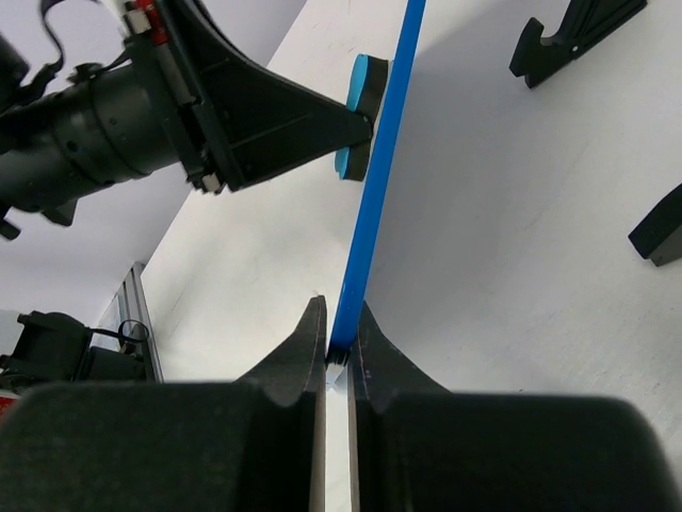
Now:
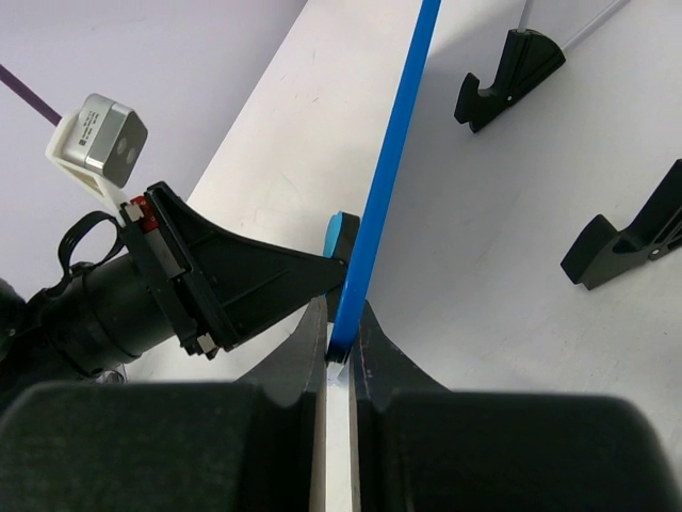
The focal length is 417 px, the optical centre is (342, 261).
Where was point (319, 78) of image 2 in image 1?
[355, 26]
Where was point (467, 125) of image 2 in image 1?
[522, 79]
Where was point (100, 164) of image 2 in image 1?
moved
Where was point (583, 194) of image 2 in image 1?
[657, 159]
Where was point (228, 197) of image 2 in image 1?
hidden
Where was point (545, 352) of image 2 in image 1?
[599, 331]
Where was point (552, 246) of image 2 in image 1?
[615, 217]
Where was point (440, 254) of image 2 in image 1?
[485, 220]
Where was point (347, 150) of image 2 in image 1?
hidden
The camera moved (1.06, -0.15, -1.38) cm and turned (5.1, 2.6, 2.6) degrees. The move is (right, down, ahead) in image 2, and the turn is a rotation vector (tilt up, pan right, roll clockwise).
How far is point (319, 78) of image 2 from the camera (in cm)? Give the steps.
In image 1: (355, 26)
Lens distortion: small
With the camera's turn undone = (355, 26) rotated by (-5.1, -2.6, -2.6) degrees = (327, 73)
Disparity in x = 327 − 319 = 8 px, too small to triangulate
Estimated depth ≈ 54.7 cm
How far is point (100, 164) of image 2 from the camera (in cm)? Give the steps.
In image 1: it moved, so can't triangulate
Estimated depth ≈ 22.2 cm
